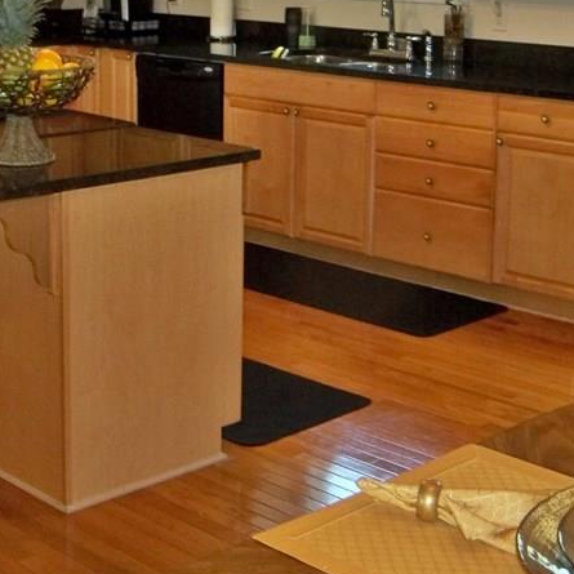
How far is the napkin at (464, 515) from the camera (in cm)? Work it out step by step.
Edges: (358, 482), (539, 502)
Real size ≈ 24.2 cm
Size in pixels = sqrt((539 - 358)^2 + (502 - 482)^2) = 182 px
Focal length ≈ 1330 px
Depth = focal length * real size / size in pixels = 1330 * 24.2 / 182 = 176.8 cm
